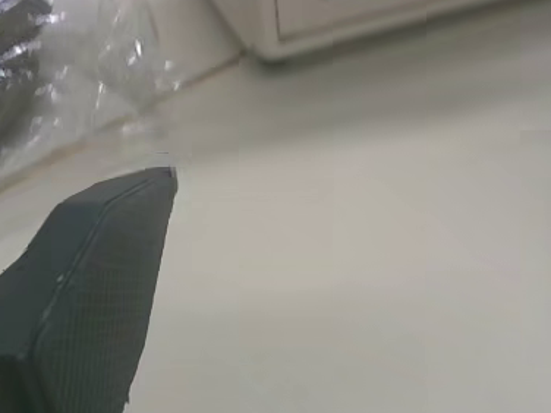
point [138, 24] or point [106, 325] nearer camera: point [106, 325]
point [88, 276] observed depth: 7.1 centimetres
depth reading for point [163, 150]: 28.1 centimetres
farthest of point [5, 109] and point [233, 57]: point [233, 57]
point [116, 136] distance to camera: 27.5 centimetres
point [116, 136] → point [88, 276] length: 21.5 centimetres
